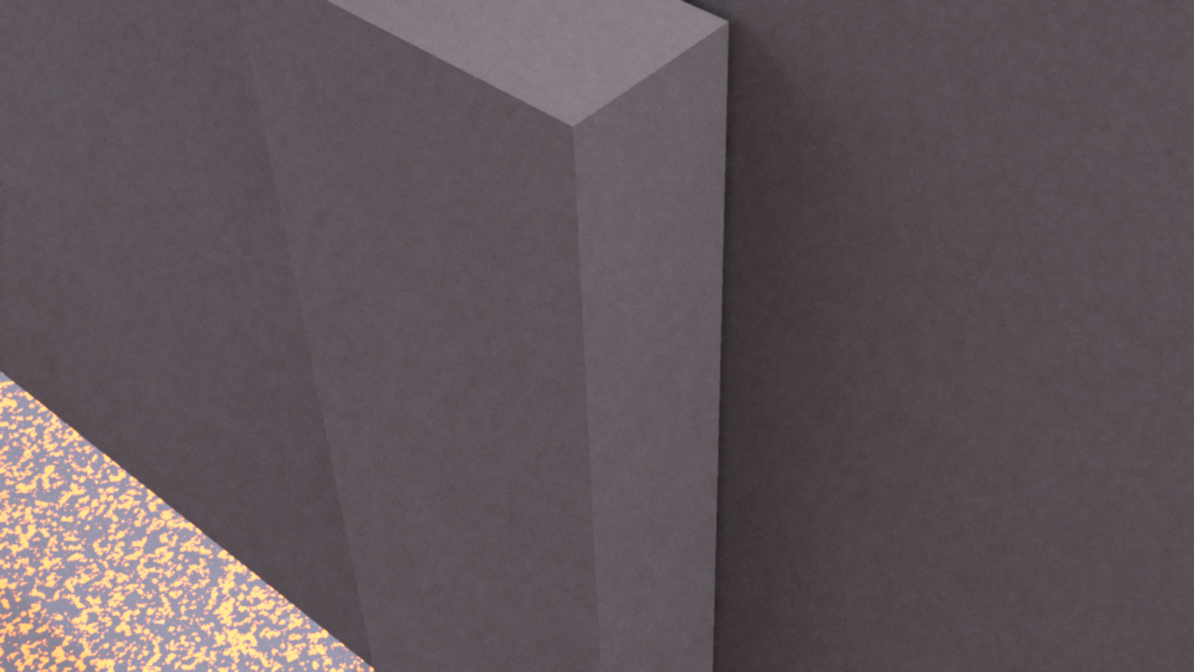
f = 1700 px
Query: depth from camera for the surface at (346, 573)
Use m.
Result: 0.354 m
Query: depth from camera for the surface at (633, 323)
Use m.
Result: 0.198 m
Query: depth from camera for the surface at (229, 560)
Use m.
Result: 0.494 m
